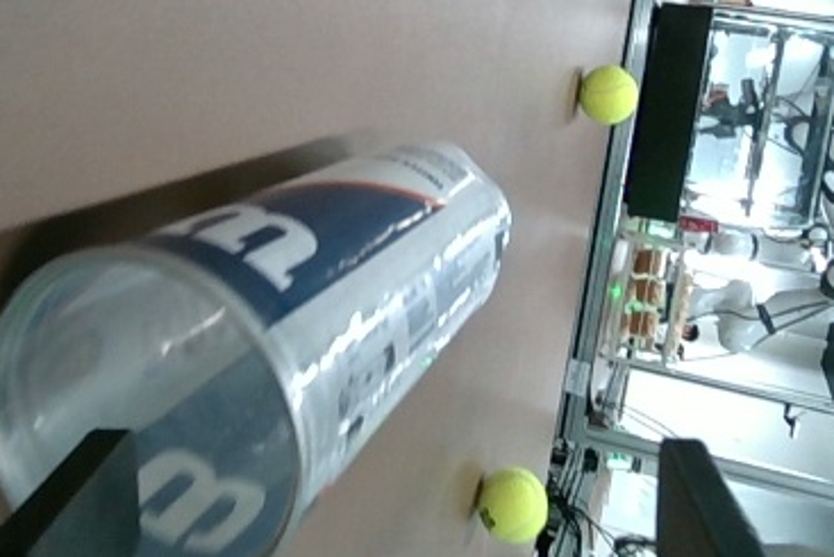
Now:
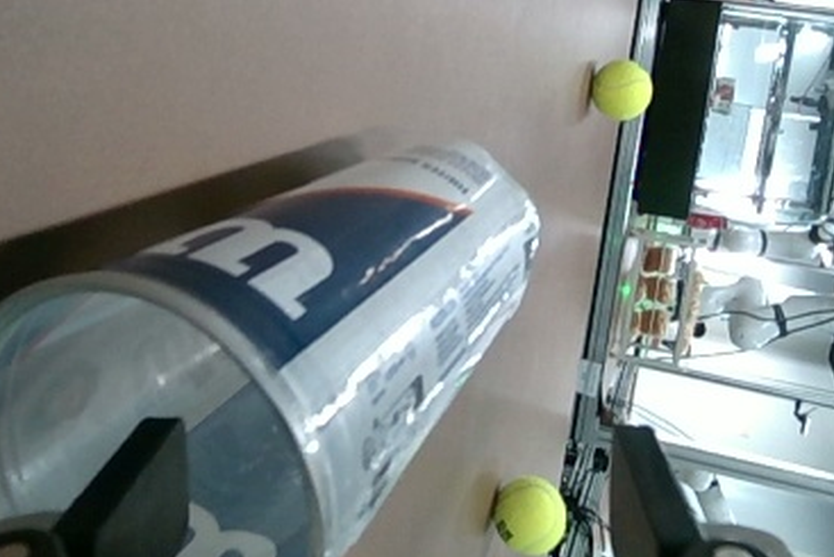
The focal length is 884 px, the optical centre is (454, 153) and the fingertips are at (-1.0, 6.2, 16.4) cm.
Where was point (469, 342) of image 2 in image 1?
[439, 321]
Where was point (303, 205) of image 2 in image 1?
[293, 195]
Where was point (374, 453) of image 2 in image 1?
[349, 407]
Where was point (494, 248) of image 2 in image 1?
[466, 238]
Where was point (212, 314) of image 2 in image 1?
[215, 282]
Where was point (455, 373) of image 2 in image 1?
[425, 349]
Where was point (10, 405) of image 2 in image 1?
[40, 361]
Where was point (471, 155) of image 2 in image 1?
[449, 155]
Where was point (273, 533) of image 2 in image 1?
[263, 479]
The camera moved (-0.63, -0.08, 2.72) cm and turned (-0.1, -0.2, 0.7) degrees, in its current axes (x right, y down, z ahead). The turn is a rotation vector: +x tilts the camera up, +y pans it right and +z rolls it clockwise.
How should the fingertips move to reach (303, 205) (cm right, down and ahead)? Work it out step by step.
Same point in image 1: (293, 195)
Lens distortion: small, but the point shifts too little to triangulate reliably
Depth ≈ 20.7 cm
Right of the camera = (x − centre x) × depth ÷ focal length = (303 − 454) × 20.7 ÷ 884 = -3.5 cm
Down from the camera = (y − centre y) × depth ÷ focal length = (205 − 153) × 20.7 ÷ 884 = 1.2 cm
From the fingertips = (right, down, depth) − fingertips = (-3.5, 1.2, 20.7) − (-1.0, 6.2, 16.4) = (-2.5, -5.0, 4.3) cm
Would the fingertips close on that exact spot? no
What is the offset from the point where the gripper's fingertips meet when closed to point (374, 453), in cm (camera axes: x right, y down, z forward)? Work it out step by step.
Same point in image 1: (349, 407)
Lens distortion: small
Without the rotation = (349, 407) rotated by (0.1, 0.2, -0.7) degrees = (355, 406)
Parallax in y = 406 − 453 = -47 px
Pixels from centre = 406 − 153 = 253 px
Depth = (focal length × move down − pixels from centre × move ahead) ÷ parallax = (884 × (-0.08) − 253 × 2.72) ÷ (-47) = (-70.72 − 688.16) ÷ (-47) = -758.88 ÷ (-47) = 16.1 cm
Right of the camera = (x − centre x) × depth ÷ focal length = (374 − 454) × 16.1 ÷ 884 = -1.5 cm
Down from the camera = (y − centre y) × depth ÷ focal length = (453 − 153) × 16.1 ÷ 884 = 5.5 cm
From the fingertips = (right, down, depth) − fingertips = (-1.5, 5.5, 16.1) − (-1.0, 6.2, 16.4) = (-0.5, -0.7, -0.3) cm
Would the fingertips close on that exact spot? yes
